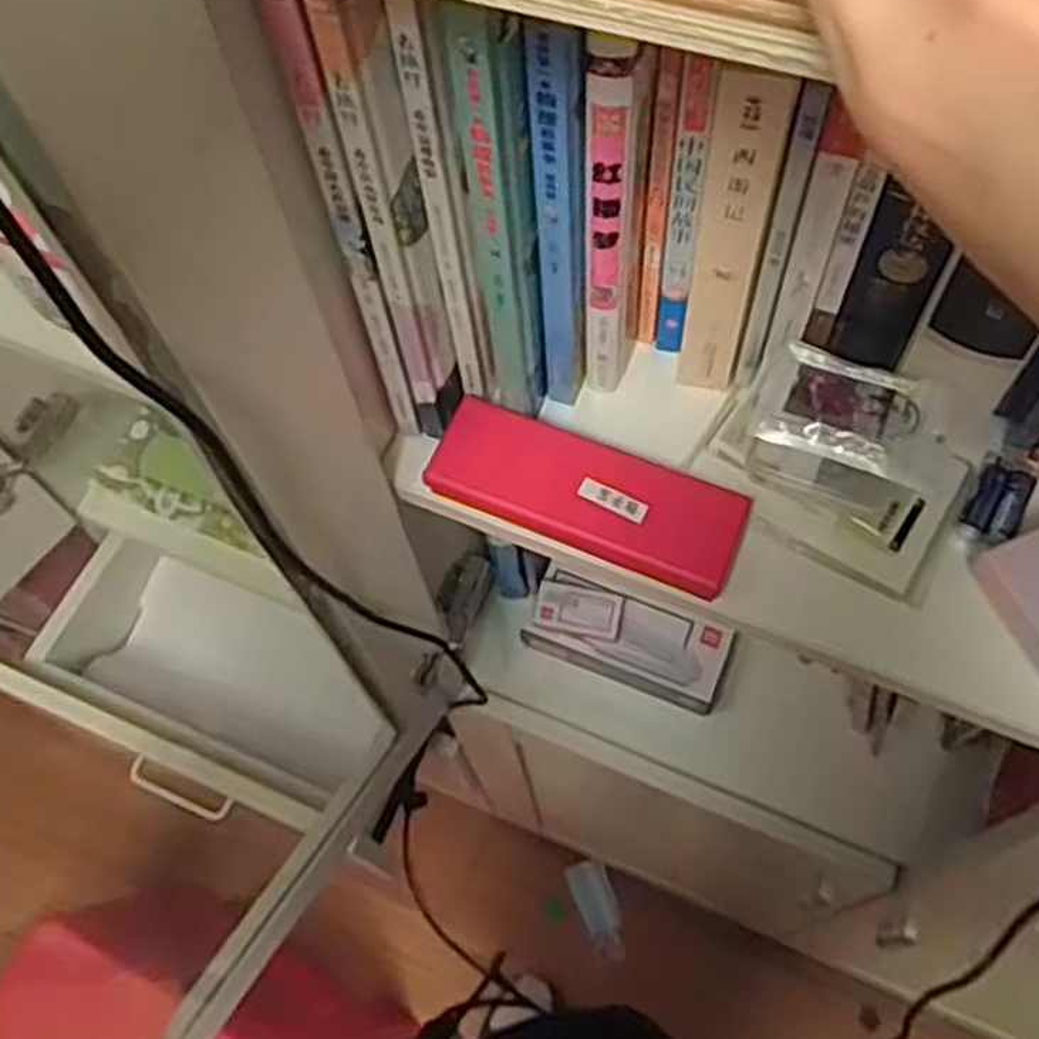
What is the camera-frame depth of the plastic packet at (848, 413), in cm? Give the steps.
Edges: (762, 381), (916, 433)
Physical span across the view ≈ 8.1 cm
Apparent span = √((916 − 762)² + (433 − 381)²) = 163 px
Focal length ≈ 1040 px
Depth = focal length × physical span / apparent span = 1040 × 8.1 / 163 = 51.7 cm
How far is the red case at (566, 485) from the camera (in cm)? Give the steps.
Edges: (439, 439), (737, 556)
Physical span across the view ≈ 16.2 cm
Apparent span = √((737 − 439)² + (556 − 439)²) = 320 px
Depth = focal length × physical span / apparent span = 1040 × 16.2 / 320 = 52.6 cm
